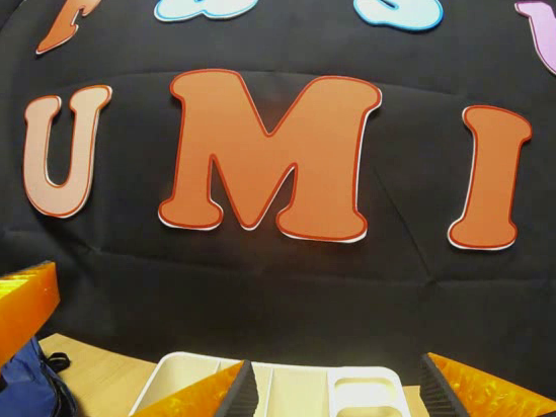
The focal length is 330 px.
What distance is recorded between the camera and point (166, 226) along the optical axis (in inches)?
22.17

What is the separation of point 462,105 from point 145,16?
0.672 meters

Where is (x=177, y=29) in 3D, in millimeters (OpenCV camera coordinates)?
(-212, -398, 528)

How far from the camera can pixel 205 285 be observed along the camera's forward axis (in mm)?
578

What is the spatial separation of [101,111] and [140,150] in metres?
0.140

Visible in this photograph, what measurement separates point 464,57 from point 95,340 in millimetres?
1066

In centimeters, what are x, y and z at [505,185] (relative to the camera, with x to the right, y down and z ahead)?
(41.3, -5.3, 48.7)

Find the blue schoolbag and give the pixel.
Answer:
(22,402)

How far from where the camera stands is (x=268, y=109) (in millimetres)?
516

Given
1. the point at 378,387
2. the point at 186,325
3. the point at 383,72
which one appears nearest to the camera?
the point at 378,387

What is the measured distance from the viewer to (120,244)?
0.584m

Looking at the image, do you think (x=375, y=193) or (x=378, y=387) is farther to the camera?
(x=375, y=193)

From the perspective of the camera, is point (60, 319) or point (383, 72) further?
point (60, 319)

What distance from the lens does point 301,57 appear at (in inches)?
19.97

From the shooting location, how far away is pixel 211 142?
1.729 ft

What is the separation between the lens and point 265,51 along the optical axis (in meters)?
0.513

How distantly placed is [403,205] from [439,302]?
226 millimetres

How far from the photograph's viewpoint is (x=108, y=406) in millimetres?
451
